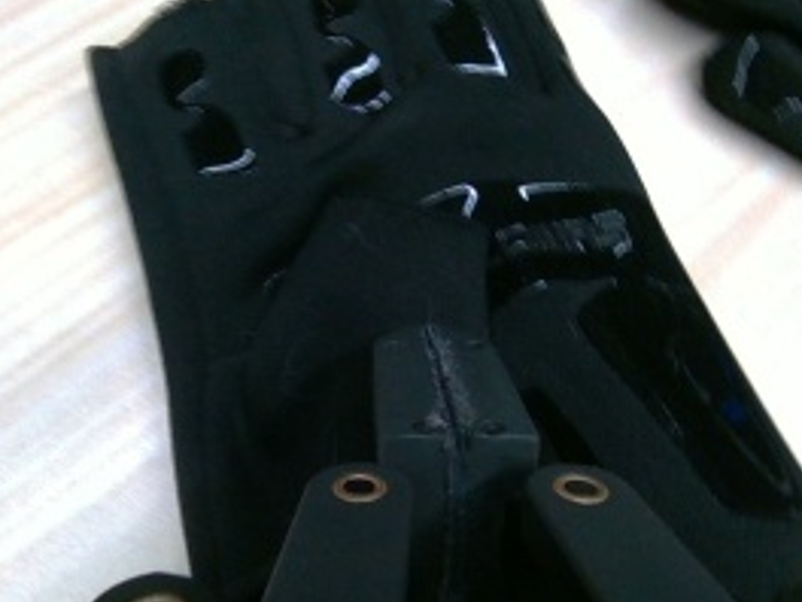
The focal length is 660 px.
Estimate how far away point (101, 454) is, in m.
0.12
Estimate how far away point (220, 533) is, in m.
0.09
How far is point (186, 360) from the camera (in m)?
0.10
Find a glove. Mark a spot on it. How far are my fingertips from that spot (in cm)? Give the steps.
Where the fingertips would meet: at (427, 384), depth ≈ 11.4 cm
Glove: at (378, 171), depth ≈ 12.0 cm
Forward = object depth − fingertip depth = 12.0 − 11.4 = 0.6 cm
Right of the fingertips ≈ -0.8 cm
Down from the fingertips ≈ -3.8 cm
Straight-line distance = √(forward² + right² + down²) = √(0.6² + (-0.8)² + (-3.8)²) = 3.9 cm
